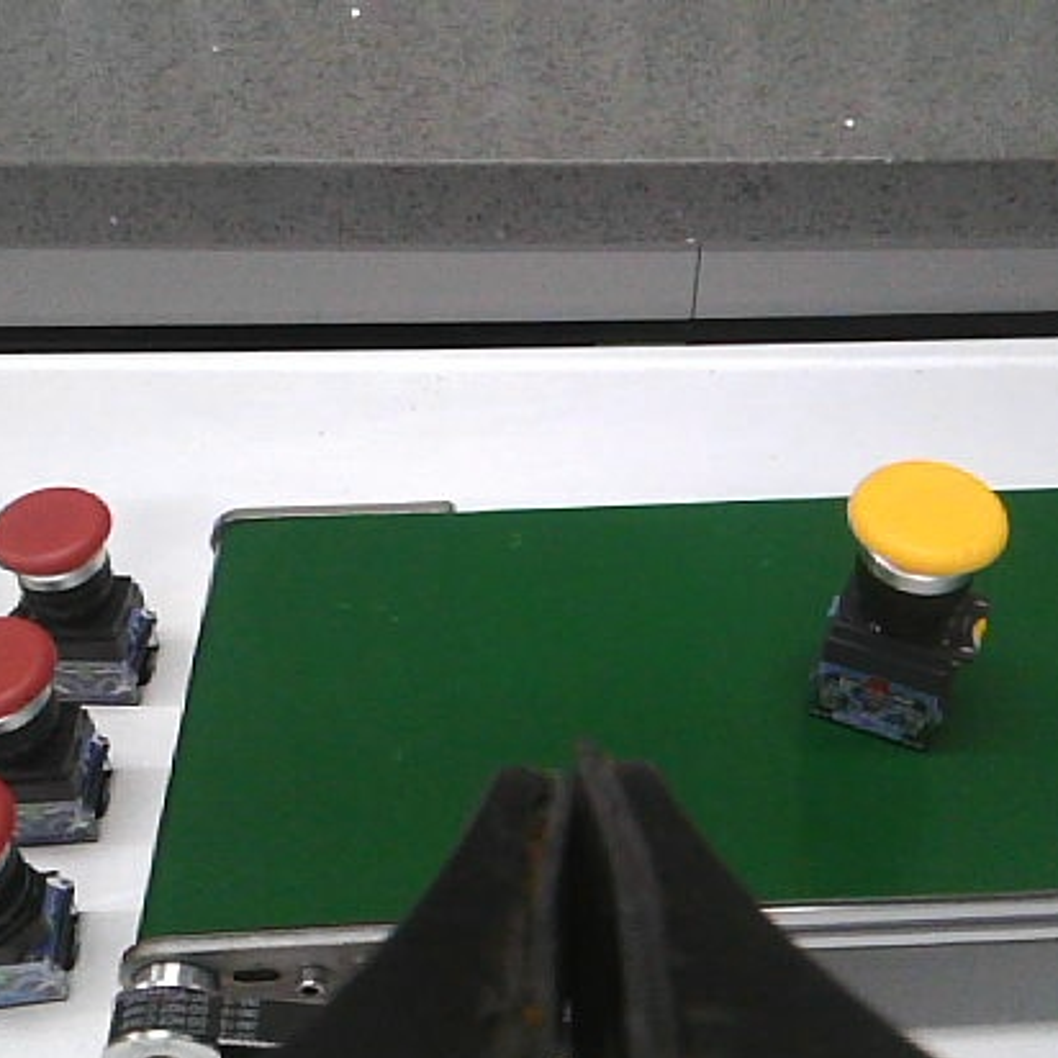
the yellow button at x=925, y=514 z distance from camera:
31 cm
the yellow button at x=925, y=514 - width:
4 cm
